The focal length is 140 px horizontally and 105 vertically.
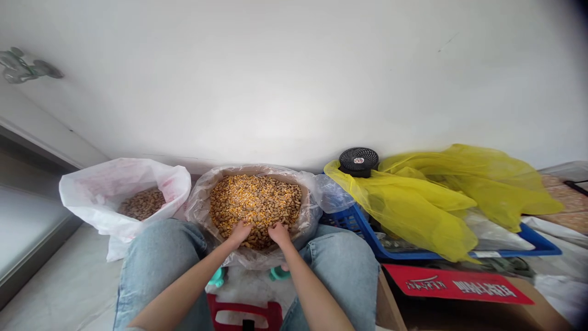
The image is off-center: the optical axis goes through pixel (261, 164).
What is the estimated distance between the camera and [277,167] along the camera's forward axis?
725 millimetres

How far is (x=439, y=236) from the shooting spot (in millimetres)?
429

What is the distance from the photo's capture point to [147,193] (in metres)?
0.783

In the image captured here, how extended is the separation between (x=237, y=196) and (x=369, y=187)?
536 millimetres

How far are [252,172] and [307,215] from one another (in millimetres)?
358

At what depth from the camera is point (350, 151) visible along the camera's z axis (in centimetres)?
62.5

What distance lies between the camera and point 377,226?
1.906ft

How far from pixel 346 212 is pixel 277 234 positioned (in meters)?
0.314

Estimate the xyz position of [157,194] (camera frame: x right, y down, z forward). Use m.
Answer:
(-0.565, 0.216, 0.784)

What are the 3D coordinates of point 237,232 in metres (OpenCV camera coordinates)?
(-0.069, 0.252, 0.399)

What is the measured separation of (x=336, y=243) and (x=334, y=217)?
30.6 cm

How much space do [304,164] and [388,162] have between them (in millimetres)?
357

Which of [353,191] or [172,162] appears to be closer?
[353,191]

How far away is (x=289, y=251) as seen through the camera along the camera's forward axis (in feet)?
1.228

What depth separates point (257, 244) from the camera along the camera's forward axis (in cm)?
52.8

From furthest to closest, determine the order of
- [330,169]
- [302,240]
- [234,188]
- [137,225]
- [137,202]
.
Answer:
[137,202]
[234,188]
[330,169]
[302,240]
[137,225]

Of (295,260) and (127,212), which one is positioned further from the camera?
(127,212)

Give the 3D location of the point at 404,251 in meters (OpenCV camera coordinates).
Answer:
(0.511, 0.415, 0.519)

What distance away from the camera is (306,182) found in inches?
25.14

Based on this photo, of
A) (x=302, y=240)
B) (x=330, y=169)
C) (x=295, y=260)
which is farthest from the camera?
(x=330, y=169)

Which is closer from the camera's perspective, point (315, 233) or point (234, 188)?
point (315, 233)

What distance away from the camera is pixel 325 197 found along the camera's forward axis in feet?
1.883

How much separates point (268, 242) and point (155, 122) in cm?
80.8
